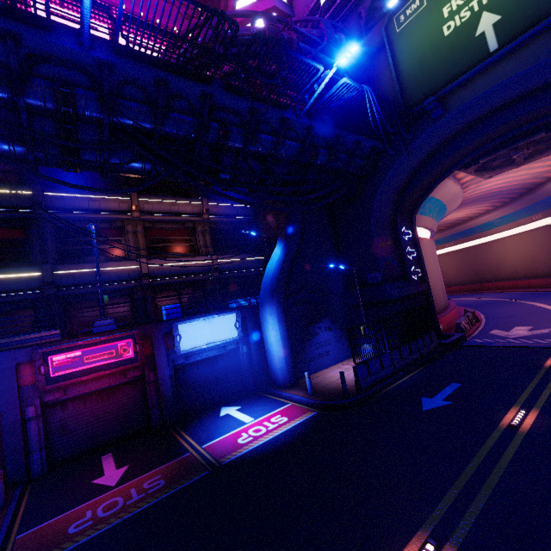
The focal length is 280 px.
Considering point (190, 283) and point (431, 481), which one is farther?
point (190, 283)

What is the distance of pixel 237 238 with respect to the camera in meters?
24.4

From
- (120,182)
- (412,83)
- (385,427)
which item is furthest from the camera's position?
(120,182)

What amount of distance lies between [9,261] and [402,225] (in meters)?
24.4

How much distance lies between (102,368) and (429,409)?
13.1 meters

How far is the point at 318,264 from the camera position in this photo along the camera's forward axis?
18156mm

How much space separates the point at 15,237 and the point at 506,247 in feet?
178

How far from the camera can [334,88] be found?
10.8 metres

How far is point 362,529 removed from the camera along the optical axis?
221 inches

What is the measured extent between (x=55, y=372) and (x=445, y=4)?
75.2ft

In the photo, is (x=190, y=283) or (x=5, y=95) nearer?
(x=5, y=95)

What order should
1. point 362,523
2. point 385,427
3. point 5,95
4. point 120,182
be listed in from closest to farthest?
point 362,523 < point 5,95 < point 385,427 < point 120,182

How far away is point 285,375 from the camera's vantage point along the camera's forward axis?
14.9 m

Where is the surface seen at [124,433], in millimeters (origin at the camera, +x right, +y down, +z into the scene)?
(-6890, 7204, 12562)

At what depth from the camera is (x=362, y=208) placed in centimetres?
1764

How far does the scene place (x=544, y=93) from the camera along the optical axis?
1248 centimetres

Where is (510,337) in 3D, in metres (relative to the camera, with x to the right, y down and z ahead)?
(14.46, 3.79, 16.98)

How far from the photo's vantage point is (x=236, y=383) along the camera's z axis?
1605cm

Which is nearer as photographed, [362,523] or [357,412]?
[362,523]

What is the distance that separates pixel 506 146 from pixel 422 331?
11664 mm

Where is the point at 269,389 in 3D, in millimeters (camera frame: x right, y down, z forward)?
(-304, 6188, 14945)

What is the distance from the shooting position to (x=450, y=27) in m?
12.4

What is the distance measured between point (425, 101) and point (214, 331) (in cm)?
1560
